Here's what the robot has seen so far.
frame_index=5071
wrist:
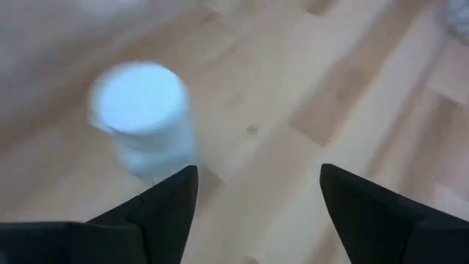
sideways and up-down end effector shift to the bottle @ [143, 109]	Left by 5.2 centimeters, up by 3.0 centimeters.
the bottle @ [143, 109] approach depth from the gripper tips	0.7 centimeters.
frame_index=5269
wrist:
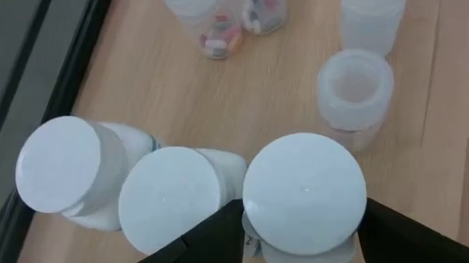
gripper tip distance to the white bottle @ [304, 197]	1.4 centimeters.
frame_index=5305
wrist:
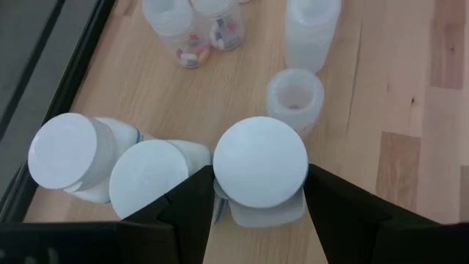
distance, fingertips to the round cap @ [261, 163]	1.2 centimeters.
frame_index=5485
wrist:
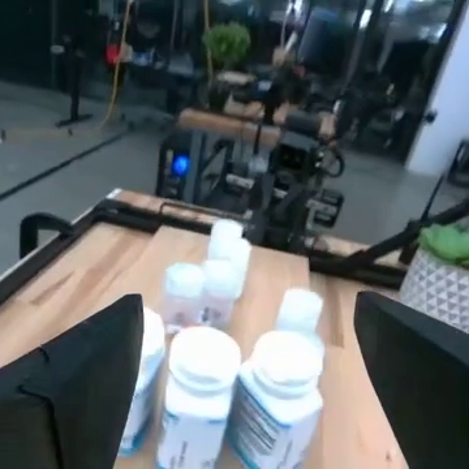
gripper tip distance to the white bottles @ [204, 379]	13.1 centimeters.
